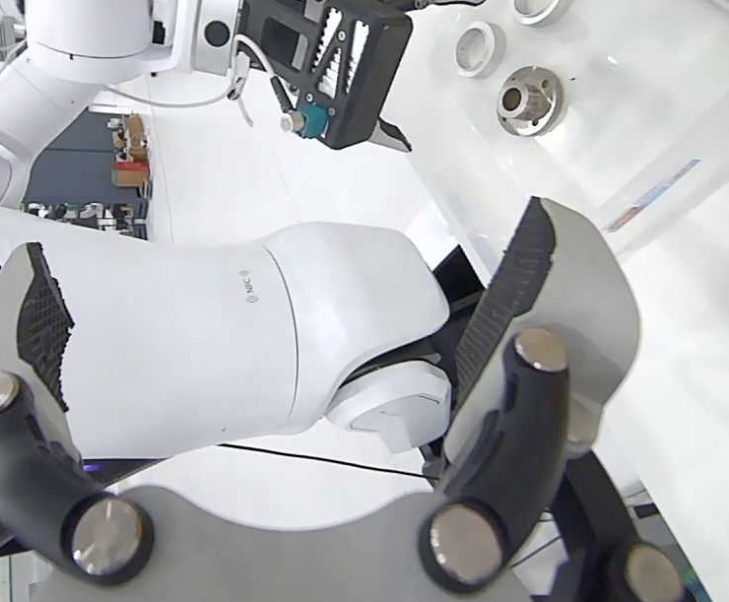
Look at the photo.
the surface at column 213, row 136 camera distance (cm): 294.4
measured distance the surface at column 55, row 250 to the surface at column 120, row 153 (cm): 411.4
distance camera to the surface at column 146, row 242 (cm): 46.8
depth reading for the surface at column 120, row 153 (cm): 380.2
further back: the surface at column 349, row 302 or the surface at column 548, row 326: surface at column 349, row 302
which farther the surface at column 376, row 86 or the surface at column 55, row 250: surface at column 55, row 250
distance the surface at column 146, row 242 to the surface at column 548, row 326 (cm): 46.8
